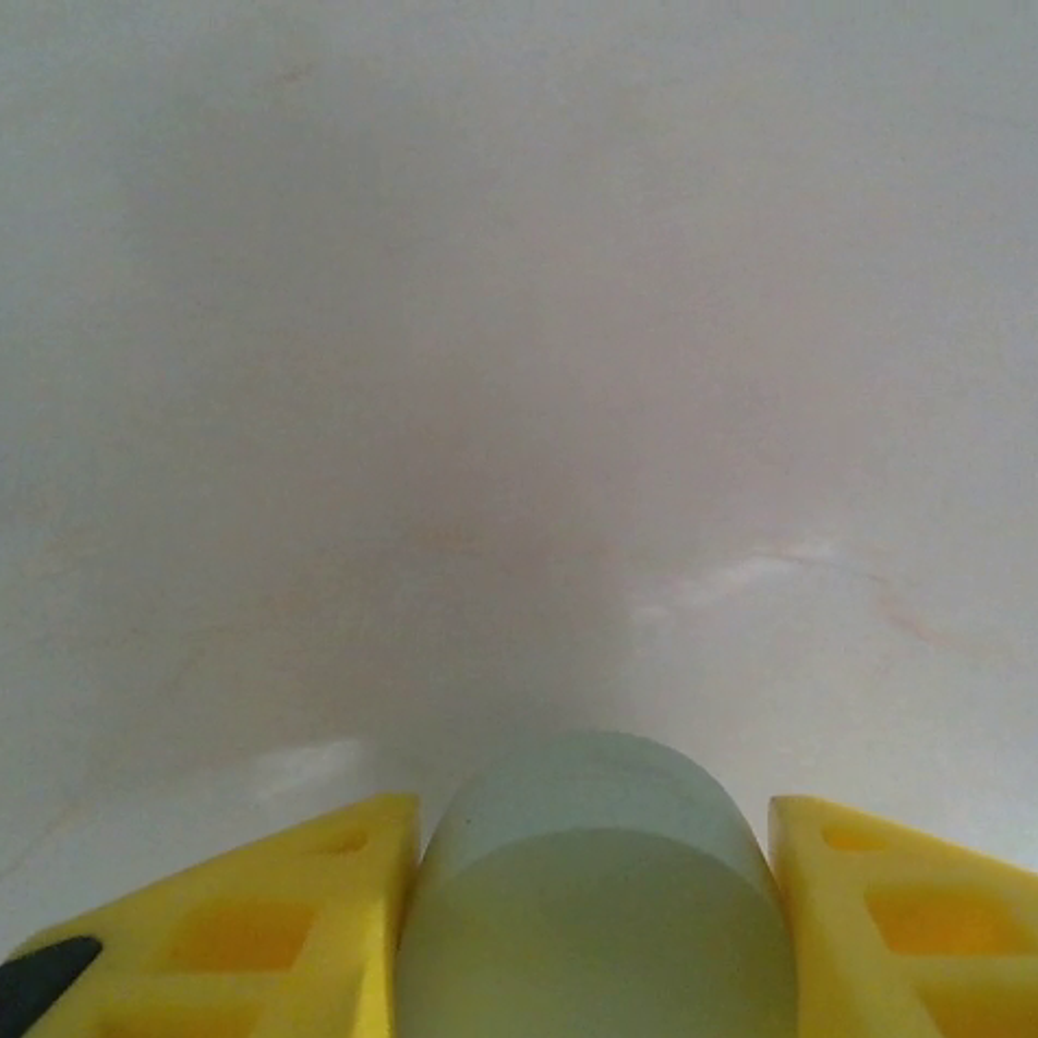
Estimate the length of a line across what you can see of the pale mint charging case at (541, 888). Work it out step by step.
Actual span ≈ 3.3 cm
Endpoints: (415, 888), (775, 888)
Apparent span = 775 - 415 = 360 px
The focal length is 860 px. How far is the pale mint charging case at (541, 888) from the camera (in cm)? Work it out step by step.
Distance = focal length × actual span / apparent span = 860 × 3.3 / 360 = 7.9 cm
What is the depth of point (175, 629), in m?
0.095
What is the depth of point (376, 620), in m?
0.101
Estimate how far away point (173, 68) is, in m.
0.077
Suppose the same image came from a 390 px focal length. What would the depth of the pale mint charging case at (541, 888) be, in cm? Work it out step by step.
Distance = focal length × actual span / apparent span = 390 × 3.3 / 360 = 3.6 cm
